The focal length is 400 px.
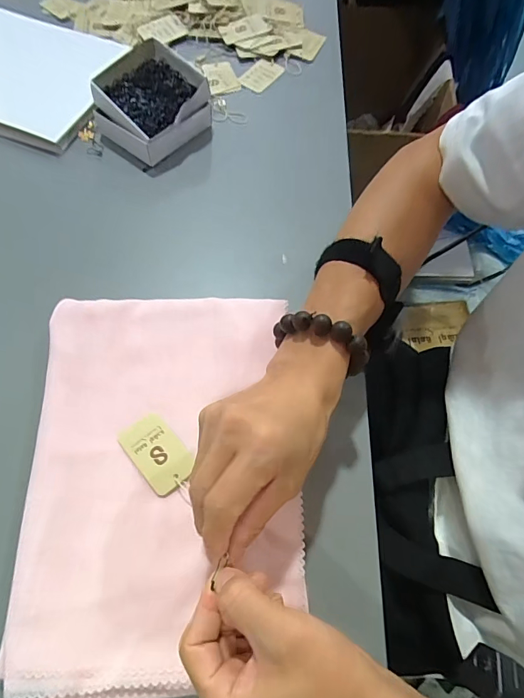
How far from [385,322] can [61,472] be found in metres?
0.288

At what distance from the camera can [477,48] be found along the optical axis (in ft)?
3.212

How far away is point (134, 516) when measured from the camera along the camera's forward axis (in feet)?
0.964

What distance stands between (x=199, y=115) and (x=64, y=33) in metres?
0.279

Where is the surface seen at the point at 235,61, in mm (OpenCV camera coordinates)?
(-39, -385, 604)

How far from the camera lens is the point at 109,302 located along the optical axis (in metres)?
0.375

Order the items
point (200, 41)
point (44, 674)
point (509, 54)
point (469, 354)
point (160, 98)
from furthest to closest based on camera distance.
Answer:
point (509, 54), point (200, 41), point (160, 98), point (469, 354), point (44, 674)

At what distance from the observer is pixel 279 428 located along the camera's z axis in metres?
0.225

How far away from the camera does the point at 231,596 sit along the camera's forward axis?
0.195 metres

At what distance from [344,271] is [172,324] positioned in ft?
0.531

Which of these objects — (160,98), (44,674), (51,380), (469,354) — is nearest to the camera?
(44,674)

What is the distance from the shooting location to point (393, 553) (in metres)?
0.345

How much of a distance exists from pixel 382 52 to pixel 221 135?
796 mm

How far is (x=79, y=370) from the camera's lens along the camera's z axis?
0.344 meters

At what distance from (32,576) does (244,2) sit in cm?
76.3

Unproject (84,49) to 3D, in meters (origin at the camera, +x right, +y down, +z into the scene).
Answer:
(-0.261, -0.426, 0.632)

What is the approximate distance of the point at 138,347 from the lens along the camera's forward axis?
0.361 meters

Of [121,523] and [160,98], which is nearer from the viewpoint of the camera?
[121,523]

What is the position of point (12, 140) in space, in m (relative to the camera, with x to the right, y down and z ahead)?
(-0.307, -0.248, 0.510)

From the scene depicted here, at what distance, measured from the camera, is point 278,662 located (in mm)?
181

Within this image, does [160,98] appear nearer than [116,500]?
No

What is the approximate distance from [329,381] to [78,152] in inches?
17.08

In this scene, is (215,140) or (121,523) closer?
(121,523)
